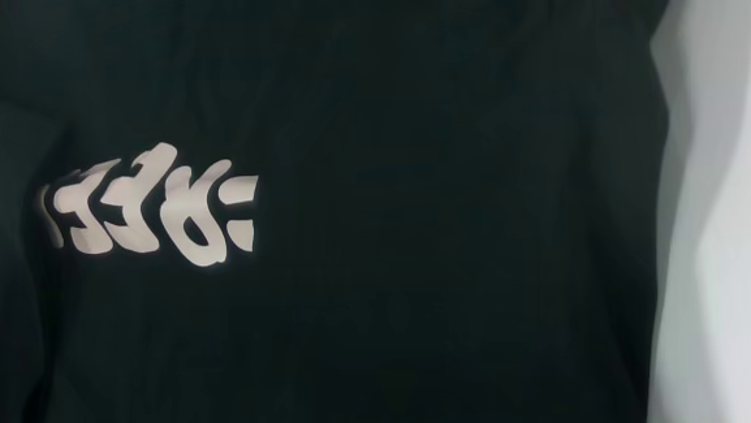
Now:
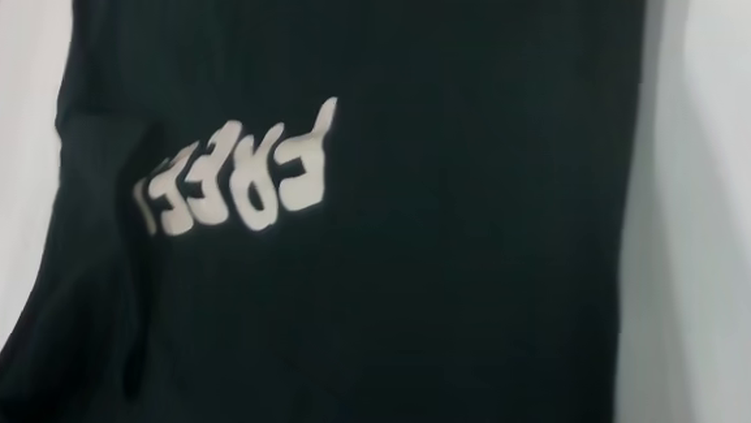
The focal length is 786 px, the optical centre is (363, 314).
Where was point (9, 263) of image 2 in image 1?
out of view
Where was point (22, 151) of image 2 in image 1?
out of view
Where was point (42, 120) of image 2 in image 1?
out of view
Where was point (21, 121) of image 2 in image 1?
out of view
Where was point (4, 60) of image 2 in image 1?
out of view
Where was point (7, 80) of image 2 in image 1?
out of view
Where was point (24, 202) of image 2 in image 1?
out of view
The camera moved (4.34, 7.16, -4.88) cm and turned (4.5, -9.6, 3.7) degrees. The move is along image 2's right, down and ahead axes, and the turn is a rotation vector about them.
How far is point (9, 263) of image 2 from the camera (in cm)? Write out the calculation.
Same point in image 1: out of view, so can't triangulate
Estimated depth ≈ 66.9 cm
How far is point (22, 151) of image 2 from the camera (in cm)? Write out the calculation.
Same point in image 1: out of view, so can't triangulate
Estimated depth ≈ 68.7 cm
